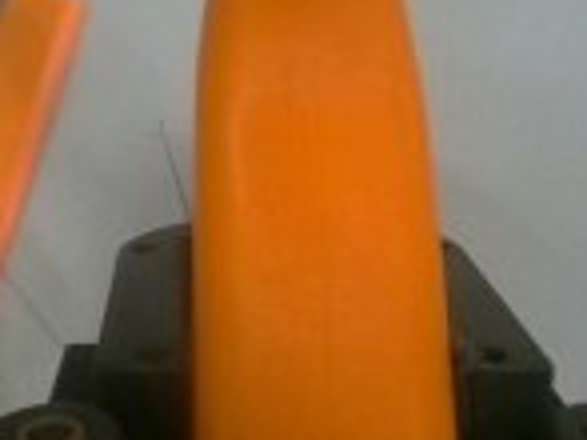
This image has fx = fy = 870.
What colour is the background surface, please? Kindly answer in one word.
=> Grey
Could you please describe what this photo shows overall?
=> A smooth orange piece rises through the middle of the view, with dark mechanical parts on either side of its lower end. Part of another orange piece shows at the upper left, and the background is a plain grey surface with a couple of thin dark lines.
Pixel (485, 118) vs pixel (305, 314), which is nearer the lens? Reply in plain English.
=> Pixel (305, 314) is nearer.
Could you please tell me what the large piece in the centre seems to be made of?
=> It seems to be made of smooth plastic or a rubber-like material.
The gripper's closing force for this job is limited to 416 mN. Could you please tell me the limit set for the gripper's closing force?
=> 416 mN
